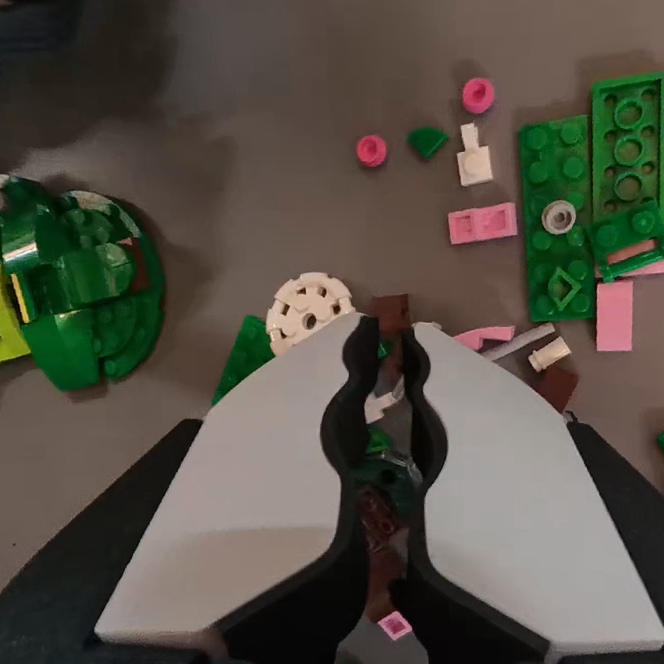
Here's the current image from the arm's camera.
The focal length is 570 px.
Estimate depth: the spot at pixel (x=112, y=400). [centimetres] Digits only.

20.8

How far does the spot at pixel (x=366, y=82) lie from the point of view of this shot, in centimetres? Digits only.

15.9

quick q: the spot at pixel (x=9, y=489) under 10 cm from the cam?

no

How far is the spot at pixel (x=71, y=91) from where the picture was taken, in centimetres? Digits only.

20.2

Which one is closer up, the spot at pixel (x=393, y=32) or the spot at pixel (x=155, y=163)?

spot at pixel (x=393, y=32)

